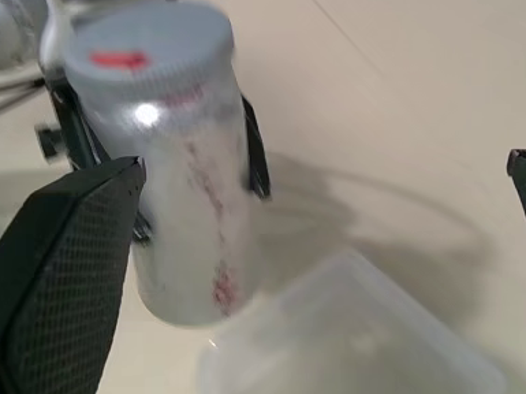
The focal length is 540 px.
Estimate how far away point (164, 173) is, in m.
0.165
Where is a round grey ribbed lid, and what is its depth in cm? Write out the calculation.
Location: (155, 48)
Edge pixels: (66, 73), (229, 25)
Span in the image = sqrt((229 - 66)**2 + (73 - 25)**2) = 170 px
Physical span ~ 5.2 cm
Depth = focal length * physical span / span in the image = 540 * 5.2 / 170 = 16.5 cm
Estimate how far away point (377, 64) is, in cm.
51.2
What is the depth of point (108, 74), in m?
0.153
